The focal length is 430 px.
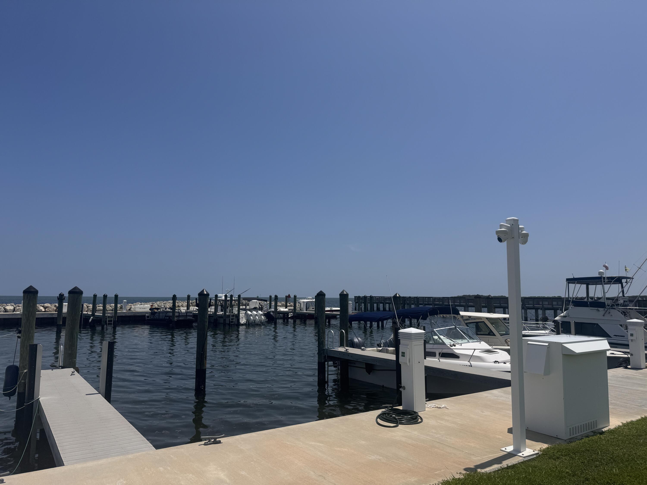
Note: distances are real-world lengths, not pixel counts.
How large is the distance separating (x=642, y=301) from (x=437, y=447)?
42.5 m

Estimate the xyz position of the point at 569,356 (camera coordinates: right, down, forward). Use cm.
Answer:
(344, 159, 597)

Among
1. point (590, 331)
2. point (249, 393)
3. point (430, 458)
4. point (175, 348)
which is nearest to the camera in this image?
point (430, 458)

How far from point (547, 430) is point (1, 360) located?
24.8 metres

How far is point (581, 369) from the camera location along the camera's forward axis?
6109mm

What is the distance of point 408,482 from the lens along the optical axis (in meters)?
4.46

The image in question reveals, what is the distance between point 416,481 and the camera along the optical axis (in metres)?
4.48

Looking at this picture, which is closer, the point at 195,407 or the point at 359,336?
the point at 195,407

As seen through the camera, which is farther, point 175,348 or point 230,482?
point 175,348

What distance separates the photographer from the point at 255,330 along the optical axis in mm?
41062

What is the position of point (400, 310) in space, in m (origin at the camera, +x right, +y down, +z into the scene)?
(3.38, 3.01, 18.75)

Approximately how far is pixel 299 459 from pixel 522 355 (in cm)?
312

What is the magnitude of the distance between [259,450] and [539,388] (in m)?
4.05

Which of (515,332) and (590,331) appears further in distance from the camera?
(590,331)

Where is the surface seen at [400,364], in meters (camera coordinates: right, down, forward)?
(1.39, 2.20, 7.70)

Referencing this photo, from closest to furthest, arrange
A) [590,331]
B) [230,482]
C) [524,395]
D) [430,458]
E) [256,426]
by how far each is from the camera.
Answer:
[230,482], [430,458], [524,395], [256,426], [590,331]

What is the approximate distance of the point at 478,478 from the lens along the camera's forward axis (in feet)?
14.6

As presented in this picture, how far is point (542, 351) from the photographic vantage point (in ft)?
20.0

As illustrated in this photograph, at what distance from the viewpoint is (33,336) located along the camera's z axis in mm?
11273

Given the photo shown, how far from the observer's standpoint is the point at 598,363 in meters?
6.37

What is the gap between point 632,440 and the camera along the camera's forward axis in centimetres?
566

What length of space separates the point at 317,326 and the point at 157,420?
6.40 m

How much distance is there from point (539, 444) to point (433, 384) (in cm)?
737
